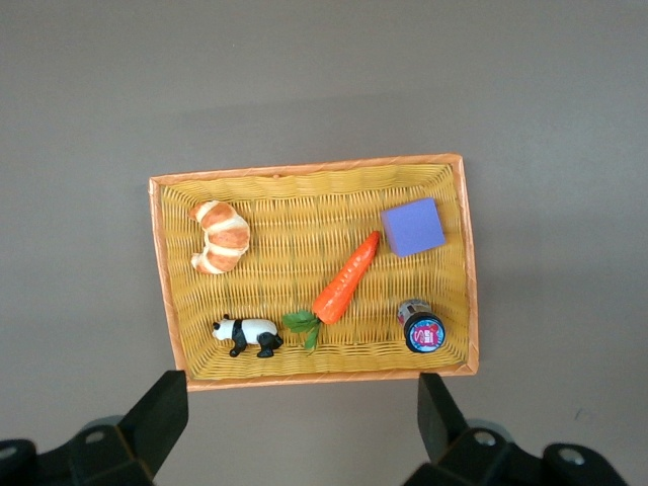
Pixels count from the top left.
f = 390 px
If crop_x is updated from the purple block at pixel [412, 225]'s center x to the toy panda's center x, does the crop move toward the left or right? left
Would the centre of the photo get closer to the croissant if the croissant were nudged slightly leftward? no
Which would survive longer if the image were gradually cropped from the left: the croissant or the carrot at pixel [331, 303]? the carrot
Counting items across the picture from one side, which side, left or right, should you count from for the purple block at pixel [412, 225] to be counted after the toy panda? left
Plotting raw top-origin pixel (x, y) centers on a standard y-up chart, which point sits nearer the chart's top, the toy panda or the purple block at pixel [412, 225]? the toy panda
